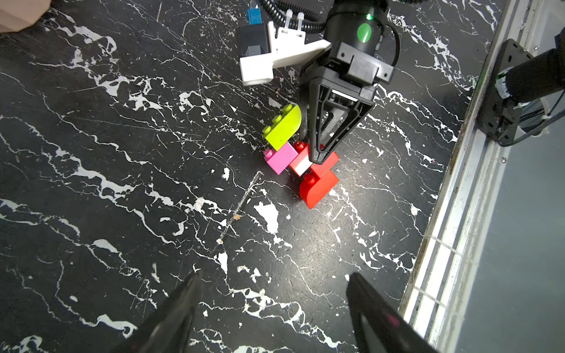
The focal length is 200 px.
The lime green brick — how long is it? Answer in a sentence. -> From one end to the other, the lime green brick is roughly 5 centimetres.
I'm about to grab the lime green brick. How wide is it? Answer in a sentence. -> In reality, the lime green brick is 3 centimetres wide.
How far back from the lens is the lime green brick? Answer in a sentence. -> The lime green brick sits 21 centimetres from the camera.
